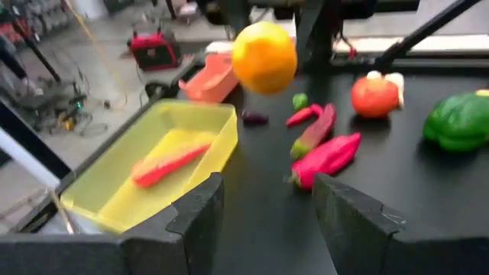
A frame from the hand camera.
> Seen from in front of a backlit sign showing this photo, does the bell pepper located at <455, 127> appear to the right or left of the orange fruit located at <263, 46>?
(a) right
(b) left
(a) right
> Using only one horizontal arrow key, which one, left or right, walks a crosshair from the orange fruit located at <263, 46> onto the carrot located at <147, 176>?
(a) right
(b) left
(b) left
> Which side of the carrot located at <147, 176> needs a block so the bell pepper located at <455, 127> can't slide sideways into it, left or right, from the camera's view?
(a) left
(b) right
(b) right
> To get the bell pepper located at <455, 127> sharp after focusing on the orange fruit located at <263, 46>, would the focus have to move closer in?
(a) no
(b) yes
(a) no
